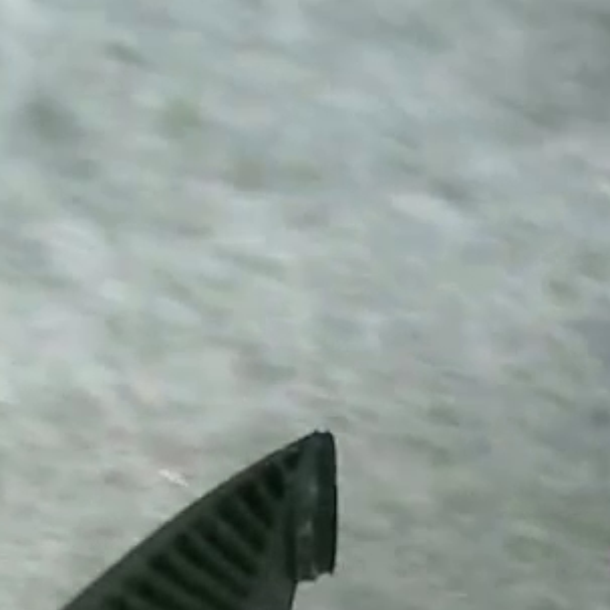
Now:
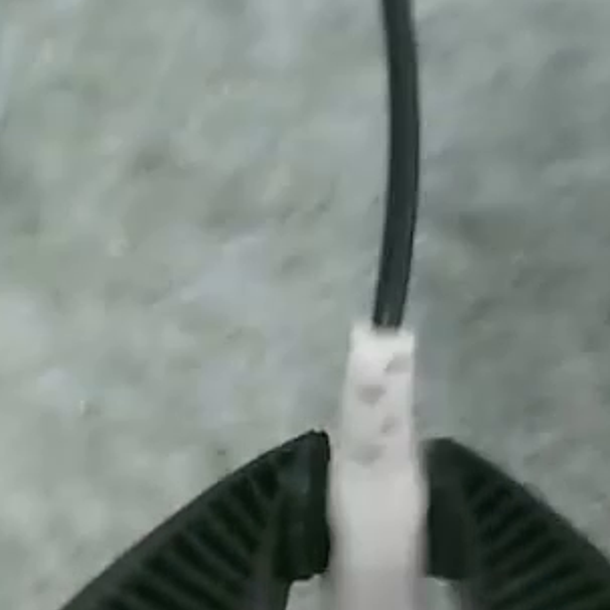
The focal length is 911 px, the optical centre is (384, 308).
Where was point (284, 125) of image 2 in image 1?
[301, 93]
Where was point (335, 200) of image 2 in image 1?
[344, 158]
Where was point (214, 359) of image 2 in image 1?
[242, 279]
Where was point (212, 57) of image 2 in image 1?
[237, 31]
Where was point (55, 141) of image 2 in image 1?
[104, 99]
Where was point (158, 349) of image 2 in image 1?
[196, 269]
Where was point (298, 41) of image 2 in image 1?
[314, 19]
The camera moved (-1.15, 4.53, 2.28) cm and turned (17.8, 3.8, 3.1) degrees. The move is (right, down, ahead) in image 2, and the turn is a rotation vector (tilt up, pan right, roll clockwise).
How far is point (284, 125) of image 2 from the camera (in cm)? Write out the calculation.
Same point in image 1: (301, 93)
Lens distortion: small
Corrected for the turn = (301, 93) rotated by (-17.8, -3.8, -3.1) degrees = (238, 386)
Disparity in y = 386 - 125 = 261 px
Pixels from centre = 386 - 308 = 78 px
Depth = (focal length * move down - pixels from centre * move ahead) / disparity = (911 * 4.53 - 78 * 2.28) / 261 = (4126.83 - 177.84) / 261 = 3948.99 / 261 = 15.1 cm
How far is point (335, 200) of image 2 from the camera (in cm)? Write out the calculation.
Same point in image 1: (344, 158)
Lens distortion: small
Corrected for the turn = (344, 158) rotated by (-17.8, -3.8, -3.1) degrees = (283, 447)
Disparity in y = 447 - 200 = 247 px
Pixels from centre = 447 - 308 = 139 px
Depth = (focal length * move down - pixels from centre * move ahead) / disparity = (911 * 4.53 - 139 * 2.28) / 247 = (4126.83 - 316.92) / 247 = 3809.91 / 247 = 15.4 cm
